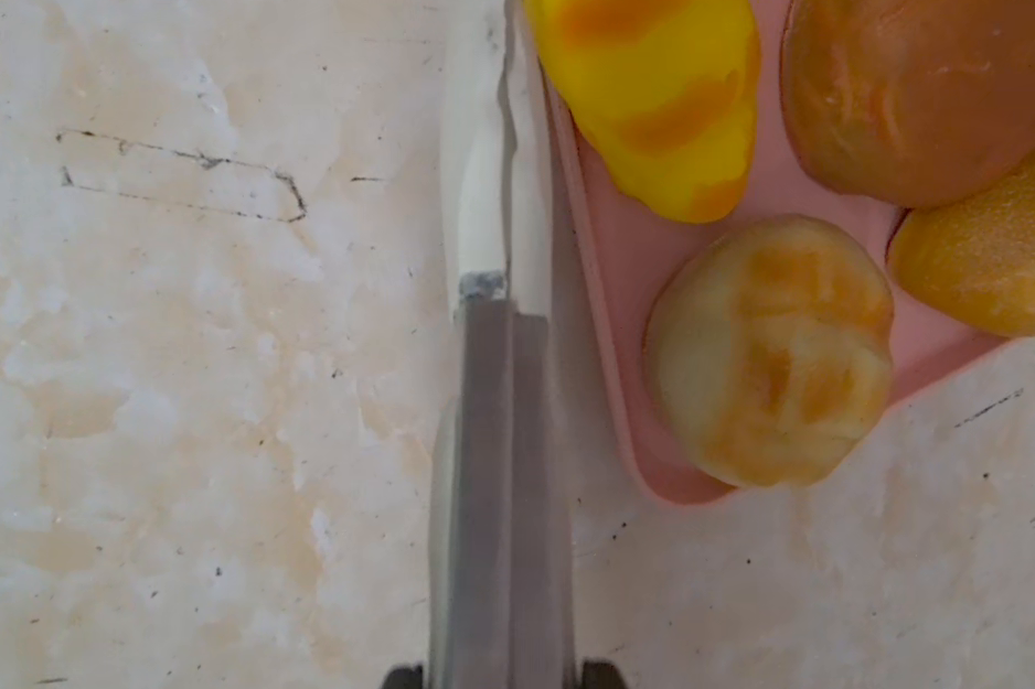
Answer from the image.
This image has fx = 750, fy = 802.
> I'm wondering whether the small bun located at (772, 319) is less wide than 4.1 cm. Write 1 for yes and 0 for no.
0
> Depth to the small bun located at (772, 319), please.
~21.1 cm
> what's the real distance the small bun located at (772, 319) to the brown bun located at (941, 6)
~8.8 cm
